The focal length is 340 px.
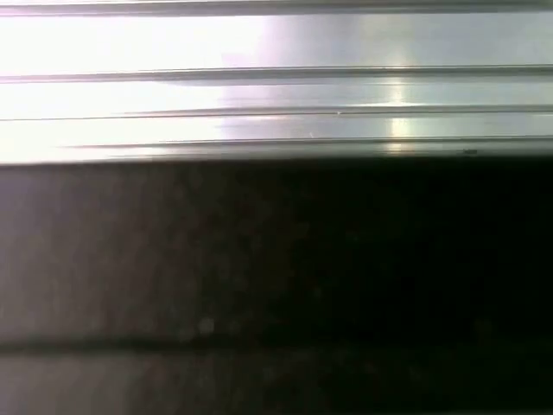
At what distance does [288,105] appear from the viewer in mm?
187

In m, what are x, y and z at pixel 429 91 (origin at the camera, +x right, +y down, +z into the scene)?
(0.086, -0.066, 0.188)

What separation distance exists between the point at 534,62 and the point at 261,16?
0.152m

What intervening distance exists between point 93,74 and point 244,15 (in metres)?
0.089

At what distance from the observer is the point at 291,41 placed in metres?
0.189

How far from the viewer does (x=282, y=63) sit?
189mm

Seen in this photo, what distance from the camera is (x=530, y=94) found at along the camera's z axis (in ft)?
0.613

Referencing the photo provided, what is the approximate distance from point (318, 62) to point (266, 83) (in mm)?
31

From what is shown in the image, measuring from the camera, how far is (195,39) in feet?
0.609

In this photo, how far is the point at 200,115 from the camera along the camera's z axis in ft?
0.610

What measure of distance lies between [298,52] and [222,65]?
1.68 inches

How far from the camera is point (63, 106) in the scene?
18.6 centimetres

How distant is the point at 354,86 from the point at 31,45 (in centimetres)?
18.0

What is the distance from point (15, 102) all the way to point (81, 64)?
0.042 m

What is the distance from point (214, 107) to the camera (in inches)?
7.34

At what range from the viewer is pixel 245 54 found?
0.187 meters

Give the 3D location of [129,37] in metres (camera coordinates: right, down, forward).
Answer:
(-0.080, -0.095, 0.186)

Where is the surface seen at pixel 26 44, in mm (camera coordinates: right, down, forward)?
(-137, -92, 187)
